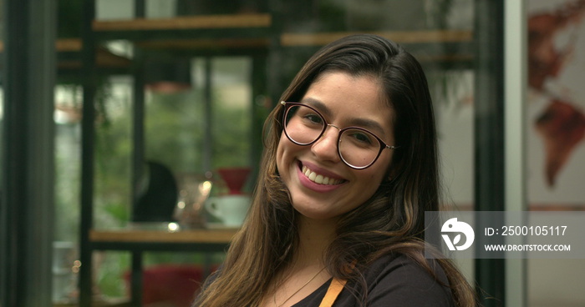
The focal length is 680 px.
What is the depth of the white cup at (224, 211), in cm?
254.7
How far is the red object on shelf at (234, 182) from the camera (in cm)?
254.9
